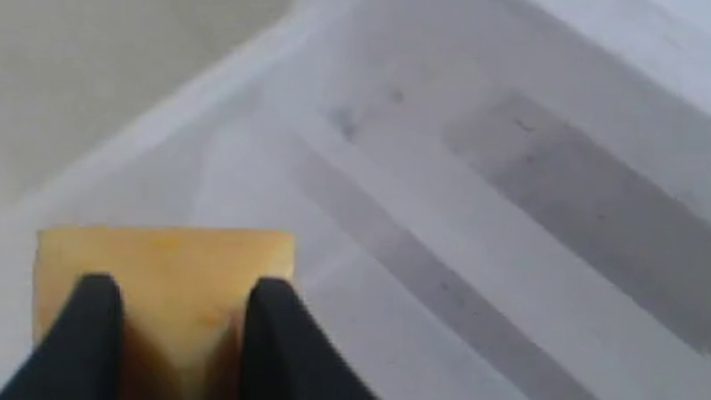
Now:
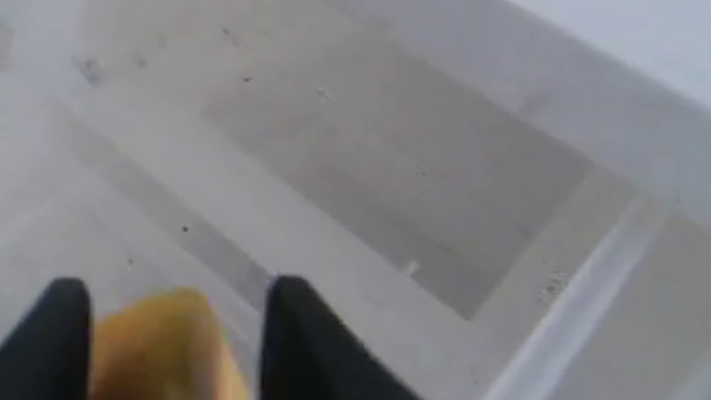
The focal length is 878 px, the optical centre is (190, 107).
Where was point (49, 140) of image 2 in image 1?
[311, 189]
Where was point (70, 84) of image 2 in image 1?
[329, 139]
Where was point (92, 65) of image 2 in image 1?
[347, 115]
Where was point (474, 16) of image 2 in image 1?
out of view
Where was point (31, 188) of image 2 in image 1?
[296, 228]
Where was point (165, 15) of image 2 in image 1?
[427, 81]
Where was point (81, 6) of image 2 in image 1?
[338, 76]
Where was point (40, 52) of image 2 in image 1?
[298, 115]
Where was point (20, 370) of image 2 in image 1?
on the gripper
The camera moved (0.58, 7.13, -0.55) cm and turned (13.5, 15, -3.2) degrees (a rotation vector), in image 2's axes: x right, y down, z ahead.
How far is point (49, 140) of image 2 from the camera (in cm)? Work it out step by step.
Same point in image 1: (311, 189)
Lens distortion: small
Corrected for the turn = (311, 189) rotated by (-13.5, -15, 3.2) degrees = (68, 408)
Parallax in y = 408 - 140 = 268 px
Pixels from centre = 408 - 107 = 301 px
Depth = (focal length · move down - pixels from centre · move ahead) / parallax = (878 · 7.13 - 301 · (-0.55)) / 268 = (6260.14 - (-165.55)) / 268 = 6425.69 / 268 = 24.0 cm
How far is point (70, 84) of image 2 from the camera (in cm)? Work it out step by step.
Same point in image 1: (329, 139)
Lens distortion: small
Corrected for the turn = (329, 139) rotated by (-13.5, -15, 3.2) degrees = (89, 354)
Parallax in y = 354 - 84 = 270 px
Pixels from centre = 354 - 107 = 247 px
Depth = (focal length · move down - pixels from centre · move ahead) / parallax = (878 · 7.13 - 247 · (-0.55)) / 270 = (6260.14 - (-135.85)) / 270 = 6395.99 / 270 = 23.7 cm
